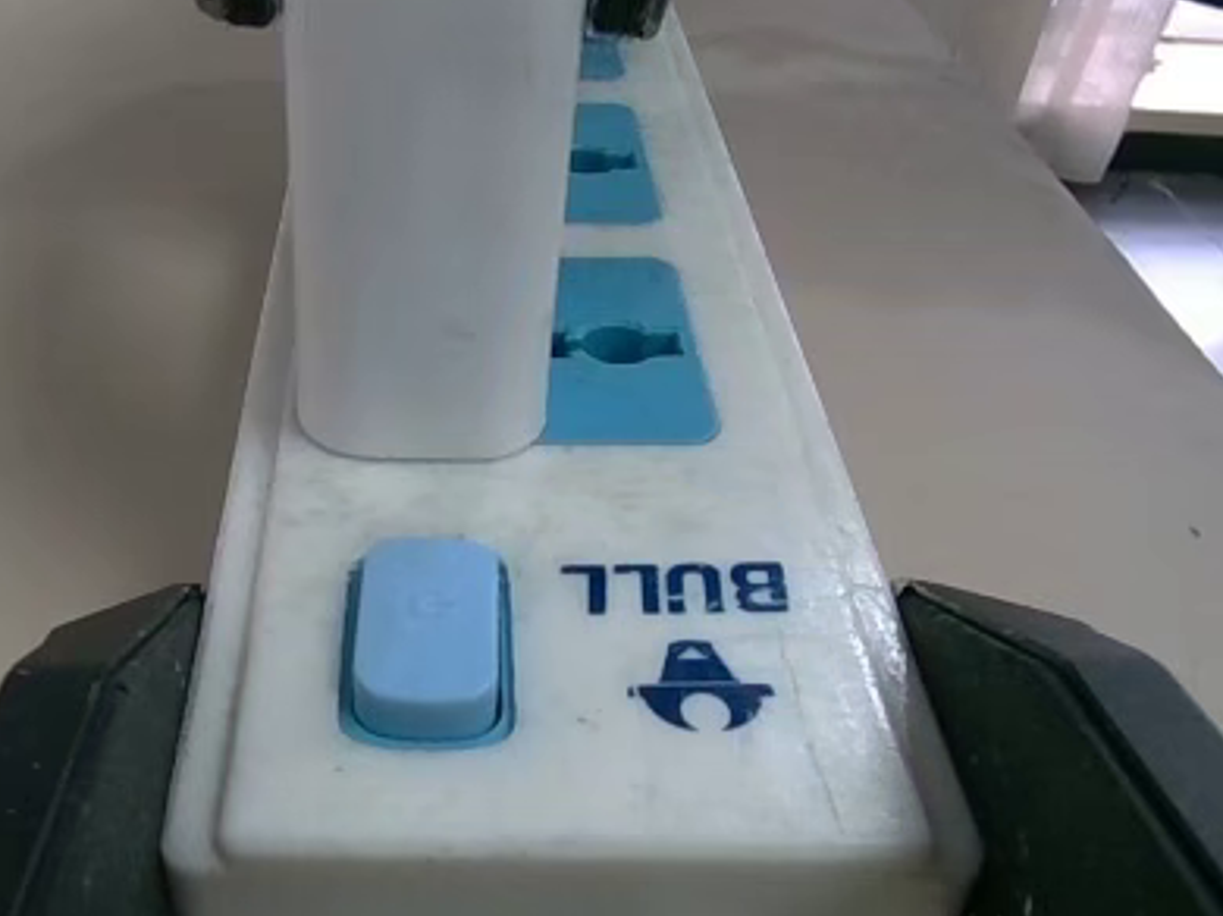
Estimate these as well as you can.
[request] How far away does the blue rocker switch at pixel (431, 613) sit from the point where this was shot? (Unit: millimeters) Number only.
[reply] 92
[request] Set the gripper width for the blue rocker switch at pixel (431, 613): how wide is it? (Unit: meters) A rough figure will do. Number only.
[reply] 0.01
